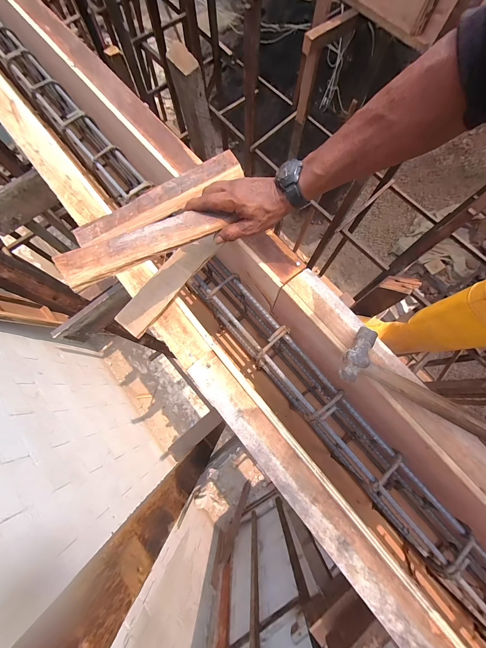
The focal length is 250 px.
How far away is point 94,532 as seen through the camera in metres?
1.473

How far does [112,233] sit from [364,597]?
705 millimetres

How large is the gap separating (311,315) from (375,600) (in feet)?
1.358

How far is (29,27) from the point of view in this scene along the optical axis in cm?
64.6

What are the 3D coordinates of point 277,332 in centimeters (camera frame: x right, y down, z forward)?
(6.7, 1.6, 47.4)

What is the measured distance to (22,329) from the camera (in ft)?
7.091

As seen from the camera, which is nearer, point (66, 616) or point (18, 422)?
point (66, 616)

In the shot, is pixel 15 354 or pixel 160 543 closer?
pixel 160 543

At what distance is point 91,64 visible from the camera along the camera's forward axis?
592 mm

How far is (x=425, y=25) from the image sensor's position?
3.596ft

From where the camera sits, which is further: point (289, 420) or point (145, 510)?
point (289, 420)

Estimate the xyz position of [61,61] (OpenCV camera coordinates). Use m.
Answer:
(-0.454, -0.657, 0.616)

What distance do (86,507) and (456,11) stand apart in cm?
302.1

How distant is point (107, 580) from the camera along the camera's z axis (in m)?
0.248

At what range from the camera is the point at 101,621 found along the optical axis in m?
0.218

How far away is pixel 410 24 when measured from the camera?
114.0 centimetres

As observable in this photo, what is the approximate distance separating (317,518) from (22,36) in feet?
4.392

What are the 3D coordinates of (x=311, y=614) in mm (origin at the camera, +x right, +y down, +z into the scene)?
(182, 770, 654)

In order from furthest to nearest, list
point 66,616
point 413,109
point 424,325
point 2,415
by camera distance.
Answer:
point 2,415 → point 424,325 → point 413,109 → point 66,616

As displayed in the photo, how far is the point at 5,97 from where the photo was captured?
0.575m

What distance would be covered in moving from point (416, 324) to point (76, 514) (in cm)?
202.9

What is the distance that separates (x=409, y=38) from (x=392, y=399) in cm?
175.7

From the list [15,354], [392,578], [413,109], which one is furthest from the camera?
[15,354]
